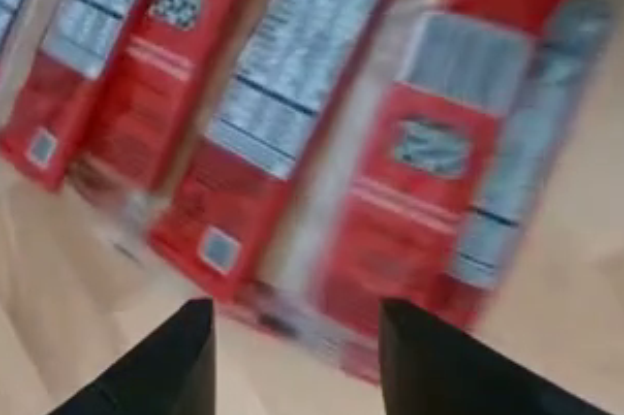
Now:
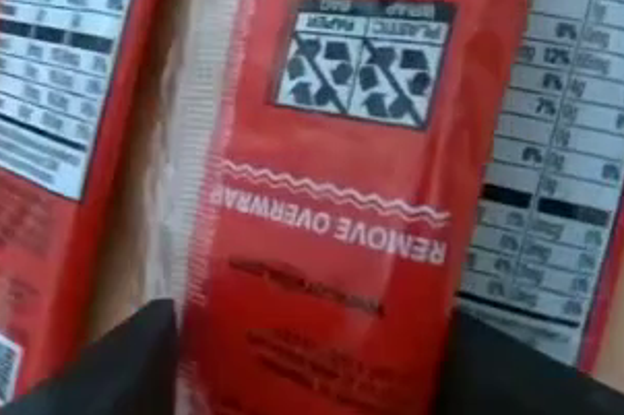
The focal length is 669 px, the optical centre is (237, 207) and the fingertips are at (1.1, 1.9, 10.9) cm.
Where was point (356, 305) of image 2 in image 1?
[414, 247]
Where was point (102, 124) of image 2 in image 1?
[304, 150]
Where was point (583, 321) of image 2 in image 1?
[497, 265]
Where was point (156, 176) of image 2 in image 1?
[320, 176]
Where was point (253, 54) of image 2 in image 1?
[391, 133]
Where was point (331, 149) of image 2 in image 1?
[412, 182]
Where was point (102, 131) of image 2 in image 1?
[303, 153]
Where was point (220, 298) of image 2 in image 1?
[347, 236]
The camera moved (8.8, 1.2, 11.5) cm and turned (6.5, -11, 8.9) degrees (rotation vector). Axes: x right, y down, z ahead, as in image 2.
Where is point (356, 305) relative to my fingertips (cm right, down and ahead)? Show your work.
Same point in image 1: (414, 247)
Lens distortion: small
Corrected for the turn = (414, 247) rotated by (-6.5, 11, -8.9) degrees = (574, 289)
Shift in x = 574 - 356 = 218 px
Pixels from centre = 574 - 237 = 337 px
Depth = (focal length * move right - pixels from centre * move ahead) / shift = (669 * 8.8 - 337 * 11.5) / 218 = (5887.2 - 3875.5) / 218 = 2011.7 / 218 = 9.2 cm
Right of the camera = (x - centre x) * depth / focal length = (356 - 237) * 9.2 / 669 = 1.6 cm
Down from the camera = (y - centre y) * depth / focal length = (305 - 207) * 9.2 / 669 = 1.3 cm
From the fingertips = (right, down, depth) - fingertips = (1.6, 1.3, 9.2) - (1.1, 1.9, 10.9) = (0.5, -0.6, -1.7) cm
Between the fingers? maybe
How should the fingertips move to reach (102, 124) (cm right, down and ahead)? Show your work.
Same point in image 1: (304, 150)
Lens distortion: small
Corrected for the turn = (304, 150) rotated by (-6.5, 11, -8.9) degrees = (433, 205)
Shift in x = 433 - 102 = 331 px
Pixels from centre = 433 - 237 = 196 px
Depth = (focal length * move right - pixels from centre * move ahead) / shift = (669 * 8.8 - 196 * 11.5) / 331 = (5887.2 - 2254) / 331 = 3633.2 / 331 = 11.0 cm
Right of the camera = (x - centre x) * depth / focal length = (102 - 237) * 11.0 / 669 = -2.2 cm
Down from the camera = (y - centre y) * depth / focal length = (124 - 207) * 11.0 / 669 = -1.4 cm
From the fingertips = (right, down, depth) - fingertips = (-2.2, -1.4, 11.0) - (1.1, 1.9, 10.9) = (-3.3, -3.3, 0.1) cm
Between the fingers? no
